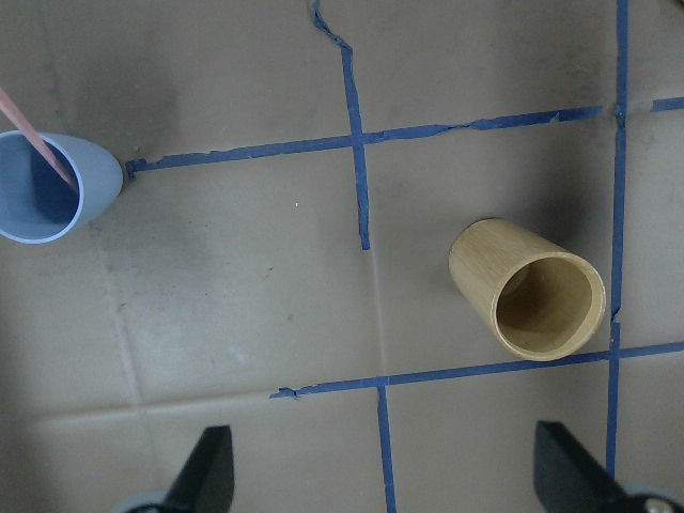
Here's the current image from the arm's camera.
- How far forward until the jaws are level with the cup at (538, 294)?
- 27.3 cm
- With respect to the gripper, is the cup at (538, 294) located on the left or on the right?
- right
